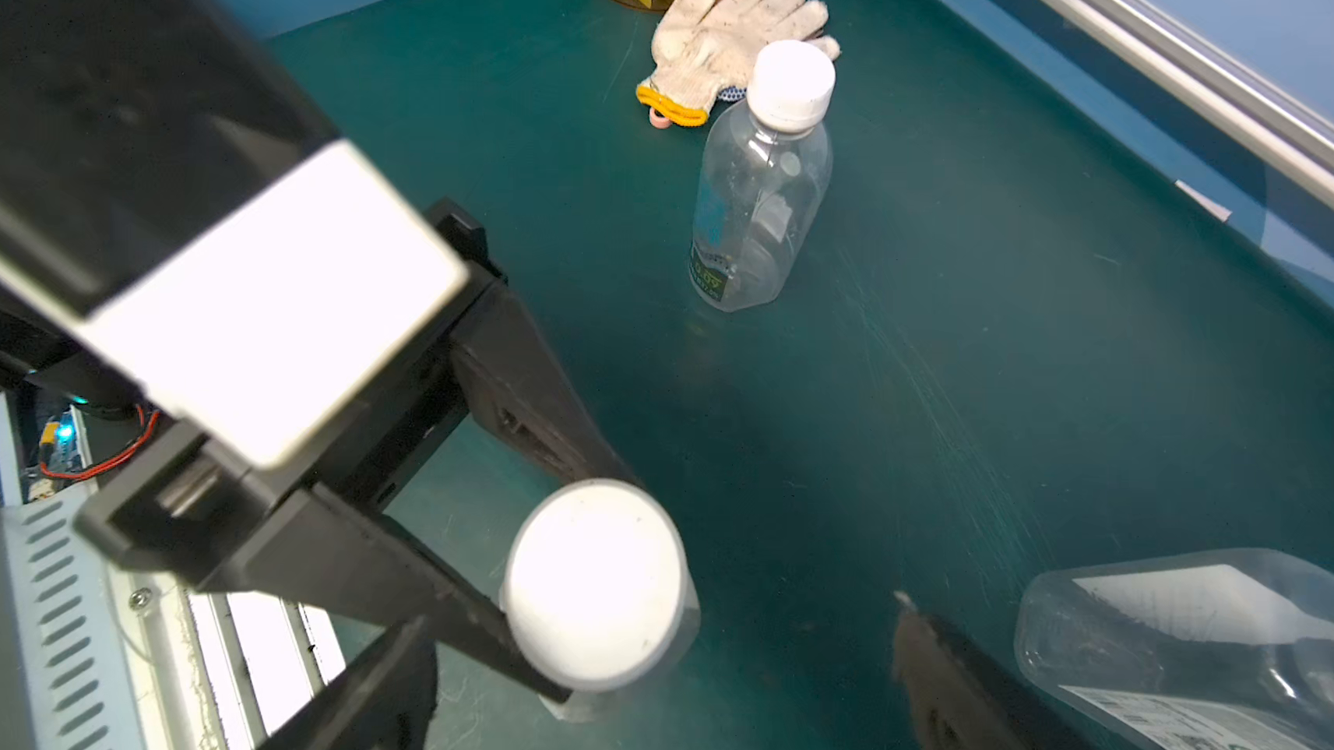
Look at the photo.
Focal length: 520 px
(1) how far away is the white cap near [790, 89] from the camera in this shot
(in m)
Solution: Roughly 0.247 m from the viewpoint.
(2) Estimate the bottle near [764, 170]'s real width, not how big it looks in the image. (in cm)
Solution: 6.9 cm or so.
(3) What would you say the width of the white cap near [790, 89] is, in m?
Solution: 0.038 m
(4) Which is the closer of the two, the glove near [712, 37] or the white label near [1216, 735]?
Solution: It looks like the white label is nearer.
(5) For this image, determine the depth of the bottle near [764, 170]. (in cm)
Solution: Estimated at 27.2 cm.
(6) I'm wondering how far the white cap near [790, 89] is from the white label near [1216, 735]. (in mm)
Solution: That's roughly 322 mm.
